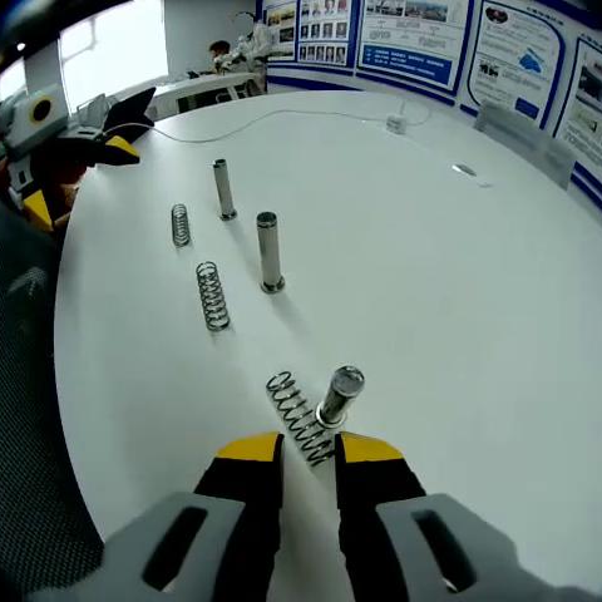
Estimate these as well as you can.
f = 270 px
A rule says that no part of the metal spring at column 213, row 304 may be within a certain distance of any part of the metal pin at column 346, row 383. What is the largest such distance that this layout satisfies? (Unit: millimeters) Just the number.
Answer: 76
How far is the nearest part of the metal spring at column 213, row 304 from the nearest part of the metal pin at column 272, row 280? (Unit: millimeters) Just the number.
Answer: 26
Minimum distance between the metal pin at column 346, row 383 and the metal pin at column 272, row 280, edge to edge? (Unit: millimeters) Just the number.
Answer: 83
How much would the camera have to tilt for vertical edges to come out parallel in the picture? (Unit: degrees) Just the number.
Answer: 54
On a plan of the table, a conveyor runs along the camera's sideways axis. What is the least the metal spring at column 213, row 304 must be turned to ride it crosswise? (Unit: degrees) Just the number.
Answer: 23
